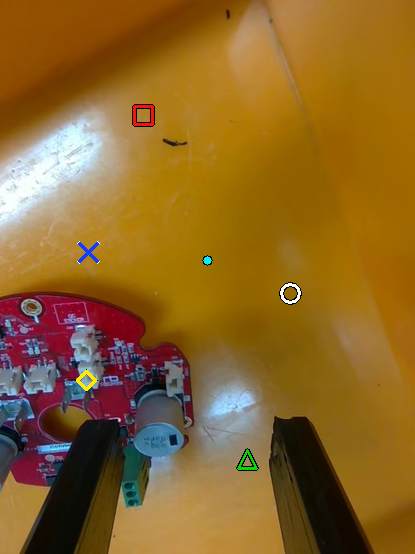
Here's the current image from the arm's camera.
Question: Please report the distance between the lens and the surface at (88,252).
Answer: Approx. 11.4 cm.

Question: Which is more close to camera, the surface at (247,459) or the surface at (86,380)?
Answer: The surface at (86,380).

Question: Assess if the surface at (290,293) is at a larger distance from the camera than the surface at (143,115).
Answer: Yes.

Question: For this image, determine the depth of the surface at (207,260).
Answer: Approx. 11.8 cm.

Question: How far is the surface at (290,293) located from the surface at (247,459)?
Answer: Approx. 7.6 cm.

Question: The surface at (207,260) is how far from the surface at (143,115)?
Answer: Approx. 5.1 cm.

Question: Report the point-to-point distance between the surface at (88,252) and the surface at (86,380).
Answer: Approx. 4.1 cm.

